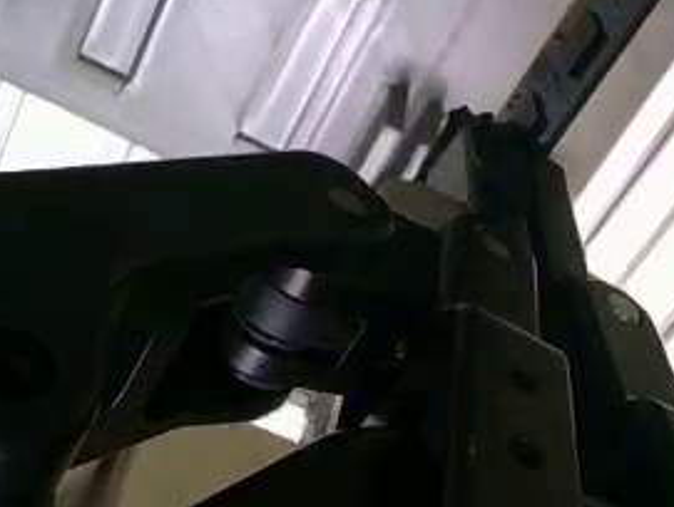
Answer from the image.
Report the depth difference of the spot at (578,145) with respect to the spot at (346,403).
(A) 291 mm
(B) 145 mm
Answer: B
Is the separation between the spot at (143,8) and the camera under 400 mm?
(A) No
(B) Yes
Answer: B
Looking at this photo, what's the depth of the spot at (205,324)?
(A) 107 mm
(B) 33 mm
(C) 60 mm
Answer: A
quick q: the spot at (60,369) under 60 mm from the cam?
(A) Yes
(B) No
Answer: B
